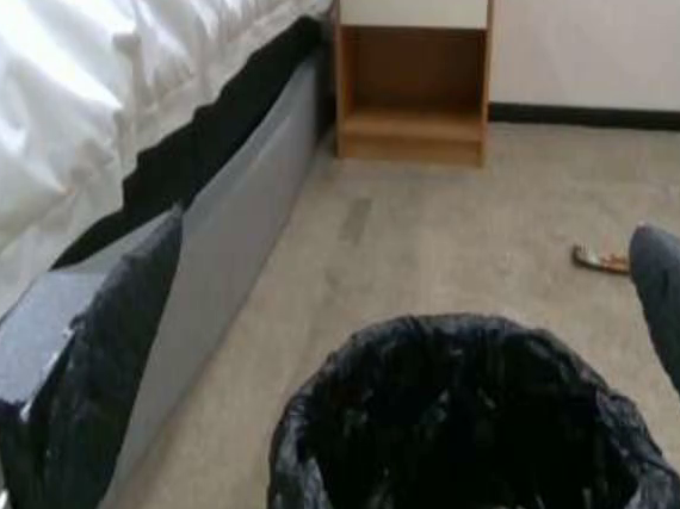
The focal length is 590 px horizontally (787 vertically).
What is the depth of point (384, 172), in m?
1.51
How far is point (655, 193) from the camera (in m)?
1.43
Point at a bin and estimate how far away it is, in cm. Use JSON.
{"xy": [476, 470], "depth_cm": 52.3}
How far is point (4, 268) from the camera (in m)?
0.46
